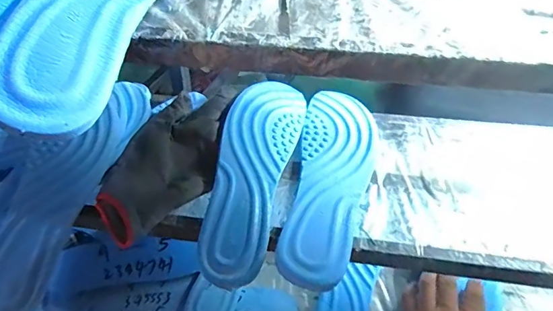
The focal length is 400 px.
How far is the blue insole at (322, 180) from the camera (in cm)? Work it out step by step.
Edges: (349, 96), (307, 289)
Real span ~ 20.5 cm
Span in the image = sqrt((349 - 307)**2 + (289 - 96)**2) = 198 px
Depth = focal length * real span / span in the image = 400 * 20.5 / 198 = 41.4 cm
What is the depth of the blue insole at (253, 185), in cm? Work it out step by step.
Edges: (277, 81), (217, 286)
Real span ~ 22.4 cm
Span in the image = sqrt((277 - 217)**2 + (286 - 81)**2) = 214 px
Depth = focal length * real span / span in the image = 400 * 22.4 / 214 = 41.9 cm
